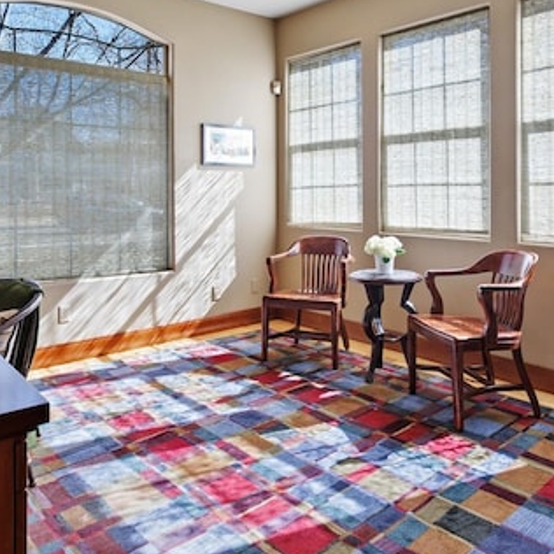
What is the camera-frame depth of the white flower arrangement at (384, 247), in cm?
374.2
